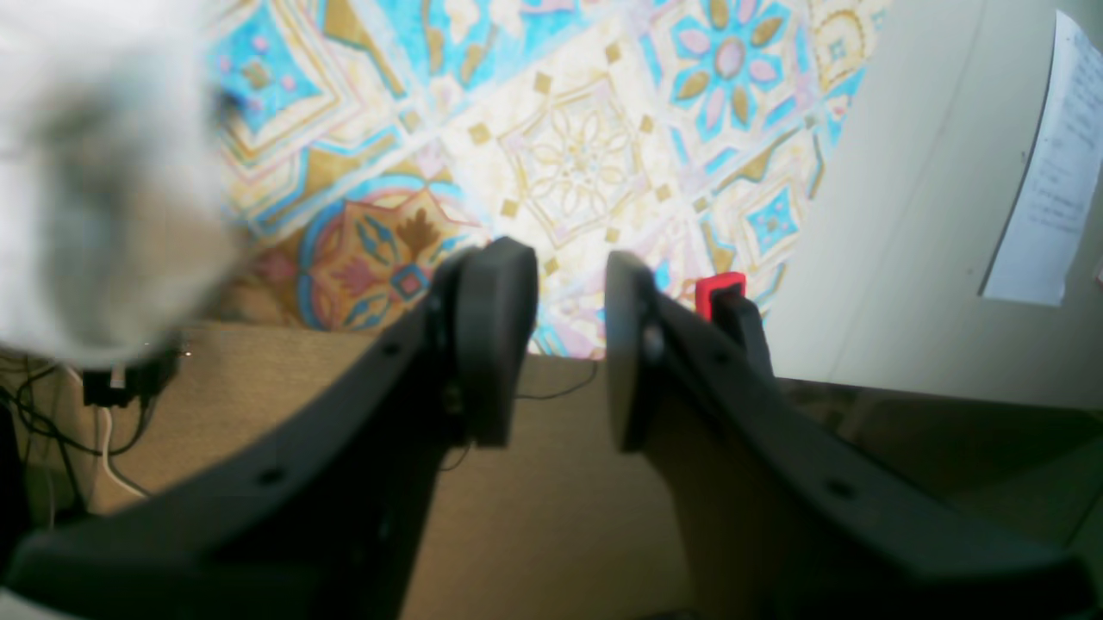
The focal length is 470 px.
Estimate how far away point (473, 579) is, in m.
1.246
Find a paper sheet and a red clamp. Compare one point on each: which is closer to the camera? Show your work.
Paper sheet: at (1043, 173), depth ≈ 35.3 cm
Red clamp: at (719, 283), depth ≈ 25.7 cm
Comparison: 25.7 < 35.3
Closer to the camera: red clamp
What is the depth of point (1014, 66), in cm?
30.1
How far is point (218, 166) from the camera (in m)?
0.165
